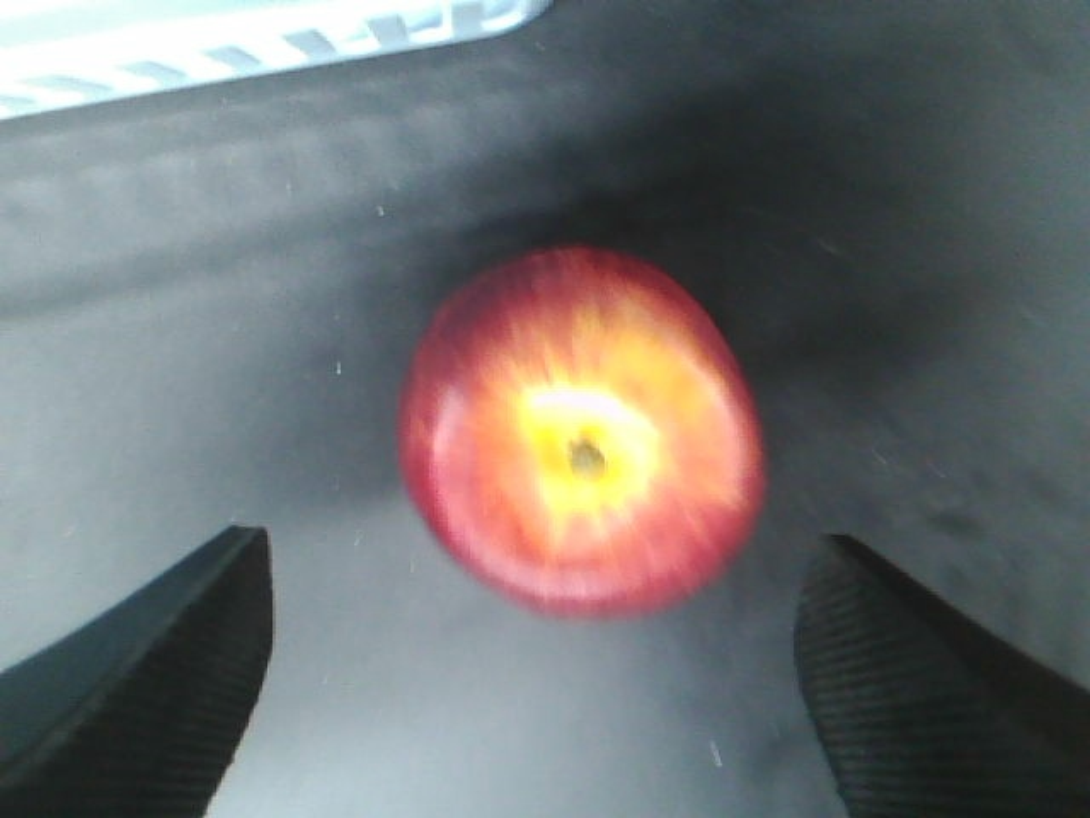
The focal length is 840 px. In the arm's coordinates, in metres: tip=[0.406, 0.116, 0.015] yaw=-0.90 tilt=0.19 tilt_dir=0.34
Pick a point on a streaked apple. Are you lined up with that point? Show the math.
Streaked apple: pixel (581, 435)
Going straight down, the gripper lands at: (532, 494)
Error right in the image ≈ 0.009 m
Error up in the image ≈ 0.012 m
Image right, in the arm's axes = (cos(yaw), sin(yaw)) = (cos(-0.90), sin(-0.90)) = (0.622, -0.783)
Image up, in the arm's axes = (-sin(yaw), cos(yaw)) = (0.783, 0.622)
Move = error right * image right + error up * image up = 0.009 * (0.622, -0.783) + 0.012 * (0.783, 0.622) = (0.015, 0.000) m
New position = tip + move = (0.406, 0.116) + (0.015, 0.000) = (0.421, 0.116) m
Length of the move = sqrt(0.015^2 + 0.000^2) = 0.015 m
Lined up (within 0.02 m)? 0.015 < 0.02, so yes
